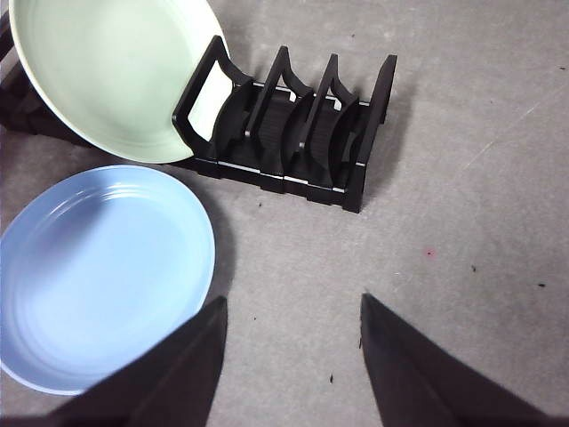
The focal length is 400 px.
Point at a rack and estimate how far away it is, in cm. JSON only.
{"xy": [289, 138], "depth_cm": 39.1}
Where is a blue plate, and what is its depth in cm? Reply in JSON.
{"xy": [108, 255], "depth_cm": 36.5}
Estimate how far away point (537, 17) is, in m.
0.458
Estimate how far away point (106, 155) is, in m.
0.425
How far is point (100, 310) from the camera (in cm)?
34.3
